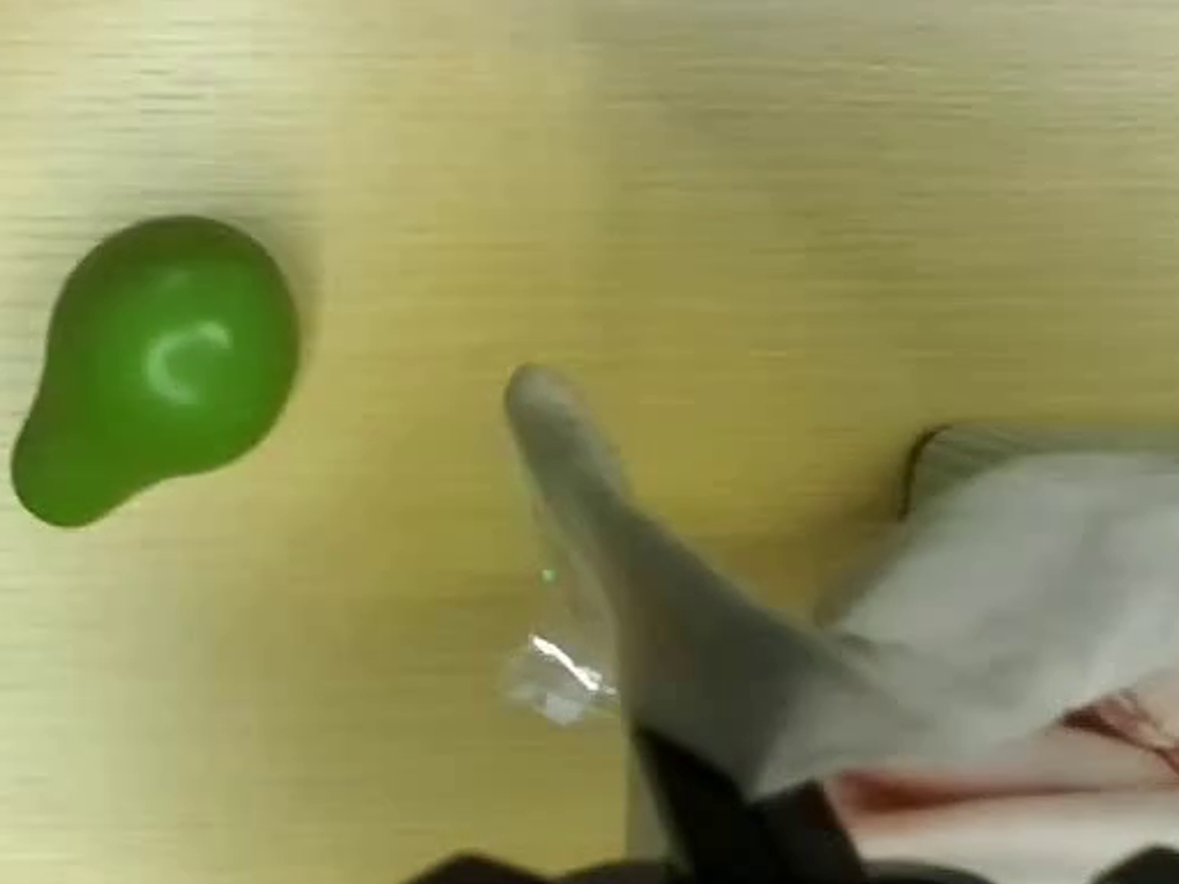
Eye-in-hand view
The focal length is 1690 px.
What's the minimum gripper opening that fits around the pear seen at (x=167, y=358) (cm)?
6.2 cm.
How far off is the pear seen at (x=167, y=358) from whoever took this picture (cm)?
42.0 cm.
